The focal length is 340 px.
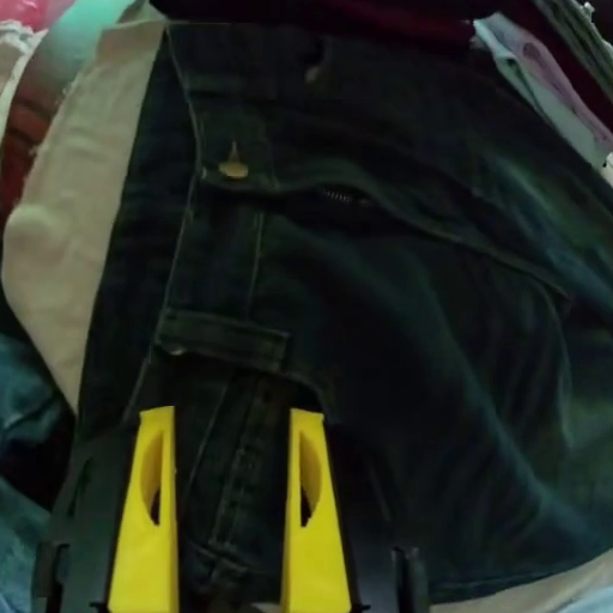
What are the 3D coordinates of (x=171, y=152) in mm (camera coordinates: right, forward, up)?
(-97, 247, 128)

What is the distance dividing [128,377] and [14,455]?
0.098 m

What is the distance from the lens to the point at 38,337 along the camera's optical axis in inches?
7.48

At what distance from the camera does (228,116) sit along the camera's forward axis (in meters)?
0.251

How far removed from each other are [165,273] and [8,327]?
0.216m

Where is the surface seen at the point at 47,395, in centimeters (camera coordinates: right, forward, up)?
(-18.3, 18.5, -5.2)

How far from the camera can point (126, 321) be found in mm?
199

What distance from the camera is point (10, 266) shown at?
19.6 centimetres

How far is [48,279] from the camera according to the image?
0.665 ft

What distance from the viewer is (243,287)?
207mm

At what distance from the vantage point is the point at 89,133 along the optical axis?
9.89 inches

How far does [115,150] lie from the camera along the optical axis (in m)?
0.252

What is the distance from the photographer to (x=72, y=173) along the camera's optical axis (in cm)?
23.4

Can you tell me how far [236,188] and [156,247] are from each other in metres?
0.068

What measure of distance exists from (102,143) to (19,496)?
293 mm

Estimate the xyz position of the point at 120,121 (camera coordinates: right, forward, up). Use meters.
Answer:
(-0.153, 0.264, 0.182)

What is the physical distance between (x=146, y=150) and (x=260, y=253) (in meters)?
0.139

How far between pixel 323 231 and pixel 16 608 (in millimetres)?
317
